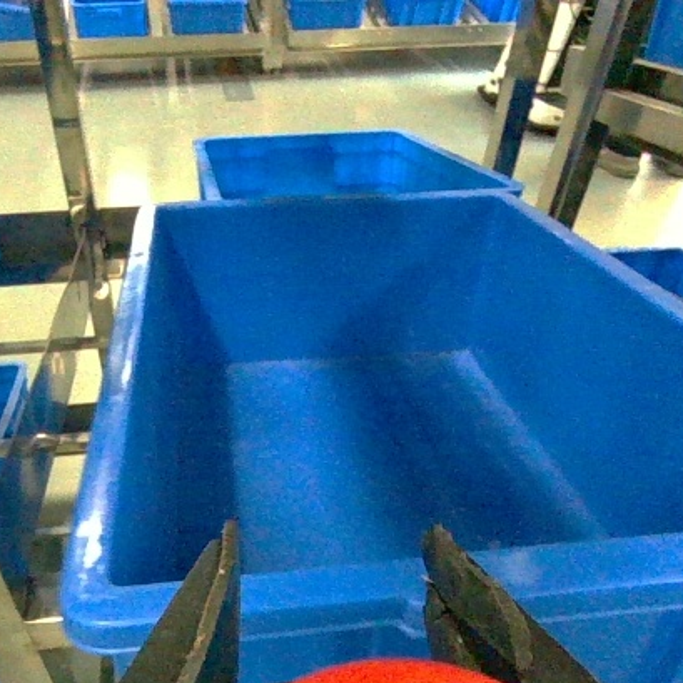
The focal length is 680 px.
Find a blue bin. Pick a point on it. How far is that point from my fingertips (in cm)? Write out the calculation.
Where the fingertips would meet: pixel (326, 569), depth ≈ 10.0 cm
Blue bin: pixel (348, 162), depth ≈ 103.6 cm
Ahead = object depth − fingertip depth = 103.6 − 10.0 = 93.6 cm
Right of the fingertips ≈ 11.4 cm
Down from the fingertips ≈ -41.3 cm
Straight-line distance = √(ahead² + right² + down²) = √(93.6² + 11.4² + (-41.3)²) = 102.9 cm
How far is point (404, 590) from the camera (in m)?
0.23
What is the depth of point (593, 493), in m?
0.51
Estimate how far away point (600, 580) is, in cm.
23.0
